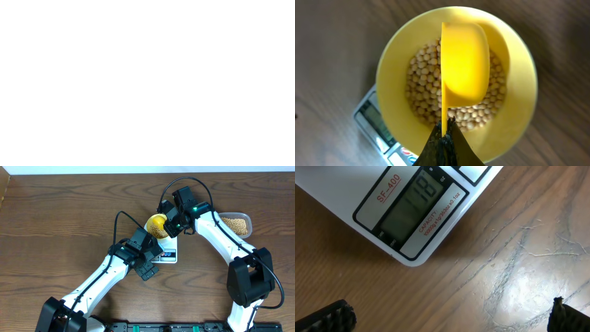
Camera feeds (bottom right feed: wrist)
Cam-frame TCP up/down to face the display located at (409, 202) = up
lateral correction for the display located at (409, 202) = left
